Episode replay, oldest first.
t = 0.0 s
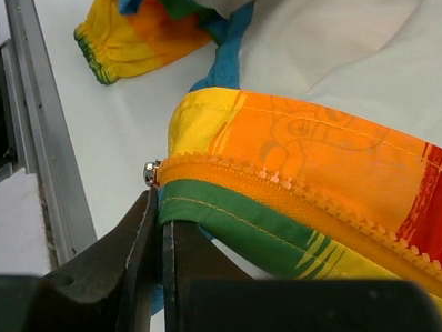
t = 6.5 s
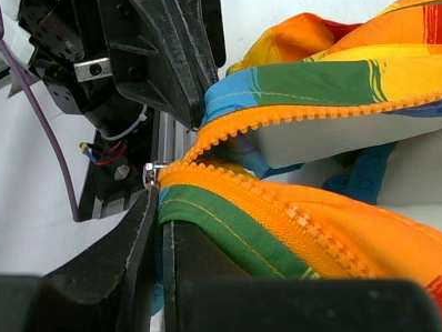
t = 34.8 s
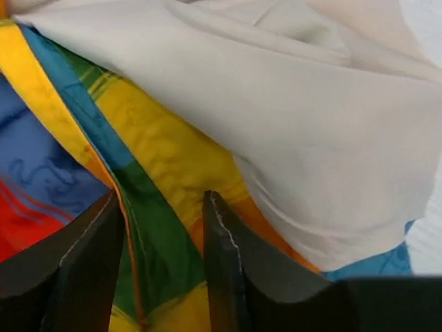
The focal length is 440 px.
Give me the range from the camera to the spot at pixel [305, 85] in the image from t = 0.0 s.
Approx. 12.4 in
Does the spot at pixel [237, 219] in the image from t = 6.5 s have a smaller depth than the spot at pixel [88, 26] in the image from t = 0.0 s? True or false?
True
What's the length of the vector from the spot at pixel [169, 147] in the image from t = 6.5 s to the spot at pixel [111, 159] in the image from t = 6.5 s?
Approx. 2.6 in
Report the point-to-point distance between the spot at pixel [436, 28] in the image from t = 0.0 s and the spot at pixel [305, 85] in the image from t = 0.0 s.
Approx. 3.6 in
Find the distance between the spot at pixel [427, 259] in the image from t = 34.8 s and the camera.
Approx. 7.8 in
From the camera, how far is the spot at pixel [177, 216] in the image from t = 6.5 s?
Approx. 4.5 in
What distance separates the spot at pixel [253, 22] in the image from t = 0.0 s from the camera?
Approx. 13.5 in
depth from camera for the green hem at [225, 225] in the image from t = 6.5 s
Approx. 4.6 in
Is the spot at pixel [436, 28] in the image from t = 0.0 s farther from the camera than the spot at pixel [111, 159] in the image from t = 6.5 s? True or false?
False
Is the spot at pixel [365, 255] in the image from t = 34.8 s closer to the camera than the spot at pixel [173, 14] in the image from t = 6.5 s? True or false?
True
